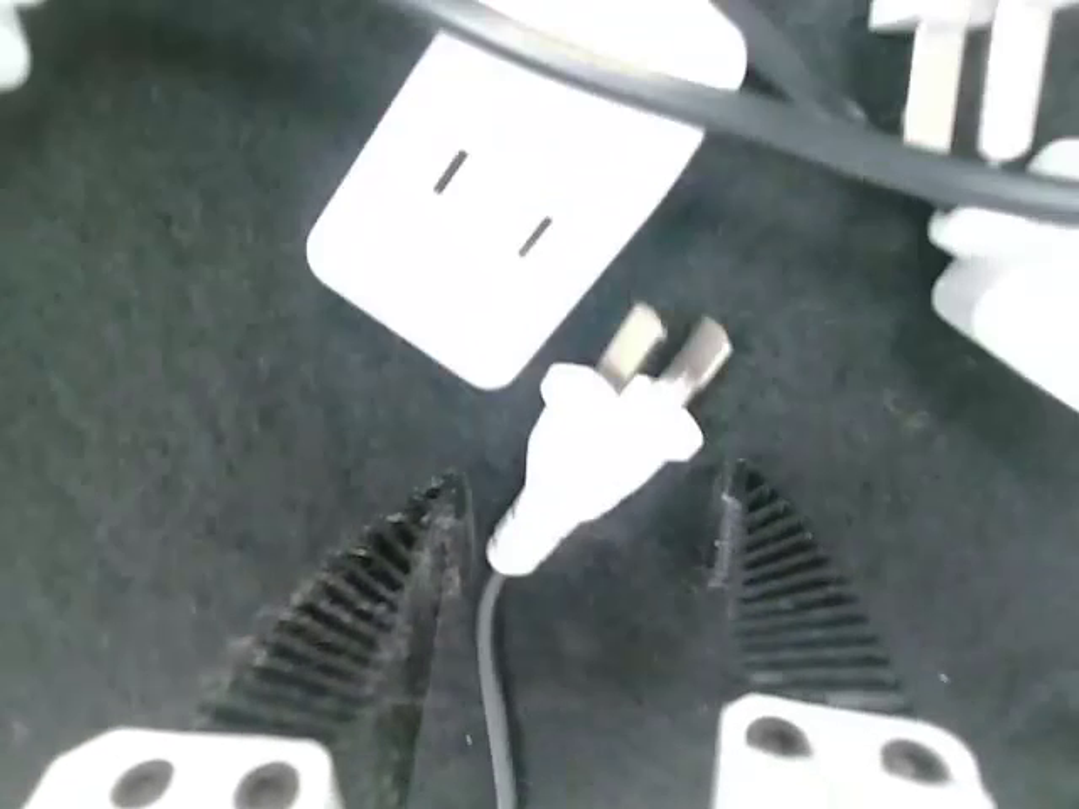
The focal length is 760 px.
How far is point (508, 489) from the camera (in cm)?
12.9
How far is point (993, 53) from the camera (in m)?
0.093
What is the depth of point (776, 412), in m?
0.121
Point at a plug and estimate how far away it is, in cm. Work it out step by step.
Location: (601, 439)
Endpoints: (551, 370), (636, 487)
Size in pixels = √((636 − 551)² + (487 − 370)²) = 145 px
True size ≈ 2.4 cm
Distance = focal length × true size / size in pixels = 760 × 2.4 / 145 = 12.6 cm
